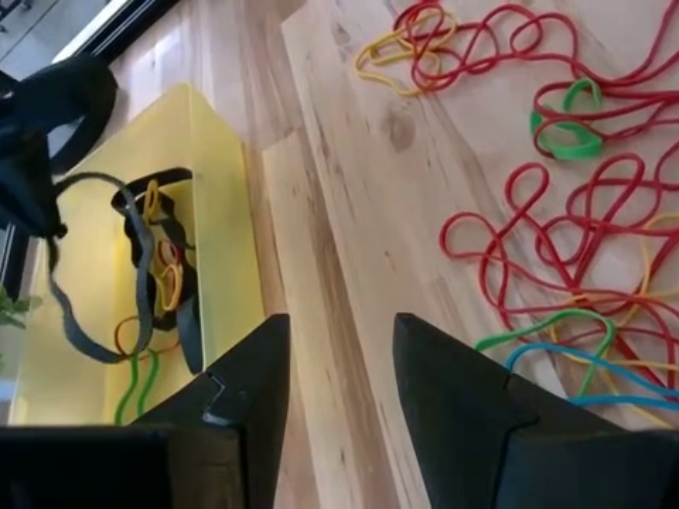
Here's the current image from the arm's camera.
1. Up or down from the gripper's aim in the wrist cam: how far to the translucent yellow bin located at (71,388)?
down by 16.0 cm
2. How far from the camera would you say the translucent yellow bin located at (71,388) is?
35.5 cm
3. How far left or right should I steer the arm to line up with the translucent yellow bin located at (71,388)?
left by 19.6 cm
